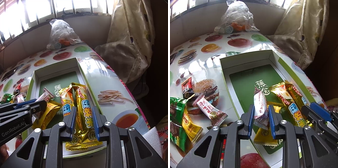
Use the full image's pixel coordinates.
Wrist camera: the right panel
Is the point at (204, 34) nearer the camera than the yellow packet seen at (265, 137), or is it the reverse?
yellow packet seen at (265, 137)
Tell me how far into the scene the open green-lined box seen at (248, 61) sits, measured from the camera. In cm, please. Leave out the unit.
20.4
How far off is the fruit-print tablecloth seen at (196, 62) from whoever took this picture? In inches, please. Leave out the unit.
8.0
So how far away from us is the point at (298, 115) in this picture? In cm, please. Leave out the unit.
12.0
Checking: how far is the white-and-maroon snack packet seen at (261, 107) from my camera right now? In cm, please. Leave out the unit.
11.2
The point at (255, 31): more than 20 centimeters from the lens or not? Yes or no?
yes
